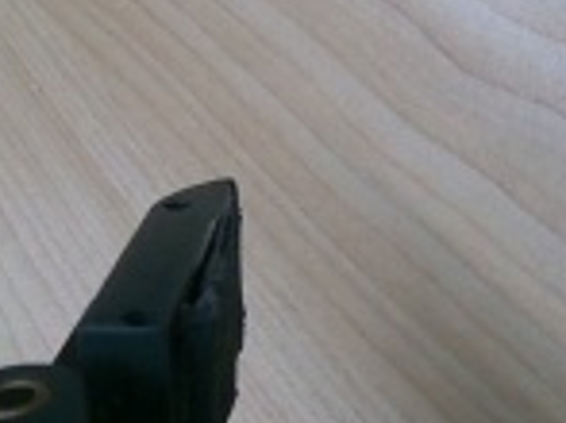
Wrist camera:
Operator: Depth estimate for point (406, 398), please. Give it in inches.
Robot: 5.8 in
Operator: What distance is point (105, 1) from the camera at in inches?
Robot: 7.6 in
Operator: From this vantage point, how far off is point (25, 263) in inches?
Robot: 7.0 in
